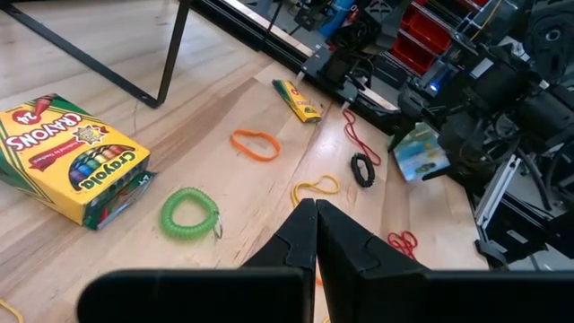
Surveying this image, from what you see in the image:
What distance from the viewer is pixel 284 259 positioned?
6.3cm

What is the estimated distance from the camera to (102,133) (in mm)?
242

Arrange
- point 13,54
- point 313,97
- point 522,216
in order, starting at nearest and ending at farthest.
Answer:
point 13,54, point 313,97, point 522,216

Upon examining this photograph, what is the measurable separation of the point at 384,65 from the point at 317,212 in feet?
13.05

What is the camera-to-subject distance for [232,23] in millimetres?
569

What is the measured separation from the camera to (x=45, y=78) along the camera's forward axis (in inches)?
11.29

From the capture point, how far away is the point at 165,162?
28.6 cm

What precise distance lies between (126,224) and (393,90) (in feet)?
12.83

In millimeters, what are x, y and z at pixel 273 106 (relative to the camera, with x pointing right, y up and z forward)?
(-26, 91, 457)

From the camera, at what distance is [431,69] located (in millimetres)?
3590

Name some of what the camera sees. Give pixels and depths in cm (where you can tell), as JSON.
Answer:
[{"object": "yellow crayon box", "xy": [73, 156], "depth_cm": 21.6}, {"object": "small yellow bottle", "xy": [296, 100], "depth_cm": 47.9}, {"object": "green coiled ring", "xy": [189, 213]}]

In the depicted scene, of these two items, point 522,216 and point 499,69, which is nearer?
point 499,69

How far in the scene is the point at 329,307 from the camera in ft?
0.28

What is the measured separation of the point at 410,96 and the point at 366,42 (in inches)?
5.14

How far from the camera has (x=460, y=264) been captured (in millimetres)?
408

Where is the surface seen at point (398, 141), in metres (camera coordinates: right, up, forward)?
(0.192, 0.040, 0.510)

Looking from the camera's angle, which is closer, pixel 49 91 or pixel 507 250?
pixel 49 91

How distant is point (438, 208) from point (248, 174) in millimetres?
341
